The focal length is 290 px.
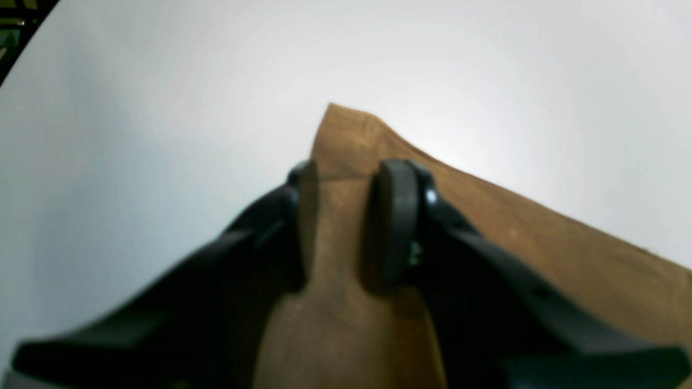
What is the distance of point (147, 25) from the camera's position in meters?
0.155

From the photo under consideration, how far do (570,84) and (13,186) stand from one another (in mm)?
262

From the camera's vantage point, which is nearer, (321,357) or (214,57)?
(321,357)

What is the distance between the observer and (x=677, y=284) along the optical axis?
0.110 m

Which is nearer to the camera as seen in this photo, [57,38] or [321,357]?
[321,357]

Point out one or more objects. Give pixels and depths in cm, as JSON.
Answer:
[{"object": "t-shirt", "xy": [513, 232], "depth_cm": 11.9}]

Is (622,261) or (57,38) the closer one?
(622,261)

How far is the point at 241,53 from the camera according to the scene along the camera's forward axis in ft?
0.485

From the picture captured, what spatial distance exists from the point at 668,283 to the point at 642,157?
0.053 metres

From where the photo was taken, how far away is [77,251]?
121 mm

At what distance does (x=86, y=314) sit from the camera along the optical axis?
0.371 feet

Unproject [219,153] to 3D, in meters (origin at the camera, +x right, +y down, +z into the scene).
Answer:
(-0.059, -0.020, 0.132)

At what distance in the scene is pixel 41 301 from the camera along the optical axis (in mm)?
115

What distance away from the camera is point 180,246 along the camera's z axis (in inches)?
4.72

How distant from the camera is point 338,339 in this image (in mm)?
103

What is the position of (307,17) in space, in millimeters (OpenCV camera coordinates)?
(-23, -95, 154)

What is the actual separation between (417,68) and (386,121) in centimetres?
3.3

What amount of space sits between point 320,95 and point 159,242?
9.5 centimetres
